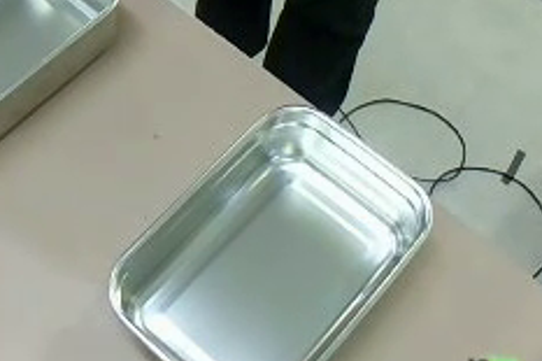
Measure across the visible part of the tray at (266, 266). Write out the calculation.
Actual size ≈ 13.0 cm
Edge pixels: (199, 182), (349, 332)
Size in the image = √((349 - 199)² + (332 - 182)²) = 212 px
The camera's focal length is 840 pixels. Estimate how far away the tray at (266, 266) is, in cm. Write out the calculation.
Distance = focal length · actual size / size in the image = 840 · 13.0 / 212 = 51.5 cm
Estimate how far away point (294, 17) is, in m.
1.301
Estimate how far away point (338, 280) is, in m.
0.539
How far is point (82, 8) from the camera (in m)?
0.630
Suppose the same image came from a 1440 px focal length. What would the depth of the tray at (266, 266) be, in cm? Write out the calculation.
Distance = focal length · actual size / size in the image = 1440 · 13.0 / 212 = 88.3 cm
